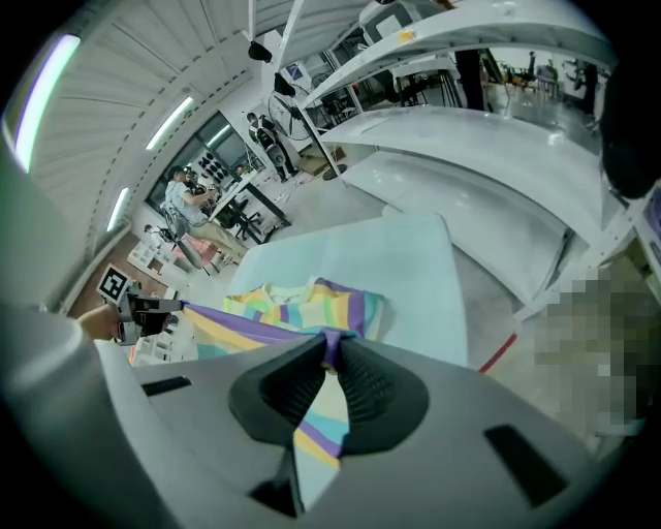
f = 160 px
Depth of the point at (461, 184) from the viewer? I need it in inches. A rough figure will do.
Roughly 32 in.

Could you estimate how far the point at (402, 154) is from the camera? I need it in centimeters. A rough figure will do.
132 cm.

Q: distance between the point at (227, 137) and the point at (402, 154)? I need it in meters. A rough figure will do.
About 4.46 m.

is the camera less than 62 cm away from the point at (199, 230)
No

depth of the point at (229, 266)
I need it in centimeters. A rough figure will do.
It's roughly 229 cm from the lens.

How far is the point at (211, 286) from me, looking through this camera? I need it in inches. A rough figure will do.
The camera is 91 in from the point at (211, 286).

